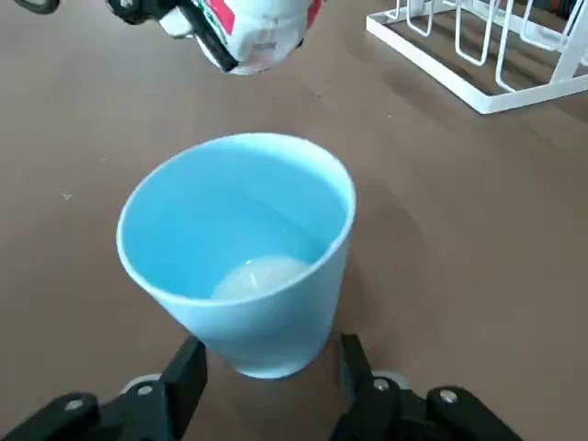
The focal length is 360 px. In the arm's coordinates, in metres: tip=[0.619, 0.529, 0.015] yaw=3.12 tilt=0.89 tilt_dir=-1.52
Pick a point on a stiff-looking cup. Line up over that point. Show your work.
Stiff-looking cup: pixel (266, 322)
Going straight down, the gripper lands at: (279, 357)
Error right in the picture ≈ 0.006 m (measured in the arm's xy plane; from this camera angle, the point appears left of the landing spot)
Error up in the picture ≈ -0.019 m (measured in the arm's xy plane; from this camera angle, the point appears above the landing spot)
Picture right, in the arm's axes = (cos(yaw), sin(yaw)) = (cos(3.12), sin(3.12)) = (-1.000, 0.022)
Picture up, in the arm's axes = (-sin(yaw), cos(yaw)) = (-0.022, -1.000)
Move = error right · picture right + error up · picture up = 0.006 · (-1.000, 0.022) + (-0.019) · (-0.022, -1.000) = (-0.006, 0.019) m
New position = tip + move = (0.619, 0.529) + (-0.006, 0.019) = (0.613, 0.548) m
Length of the move = √((-0.006)² + 0.019²) = 0.01992 m
Lined up to begin with (within 0.02 m)? 0.01992 < 0.02, so yes
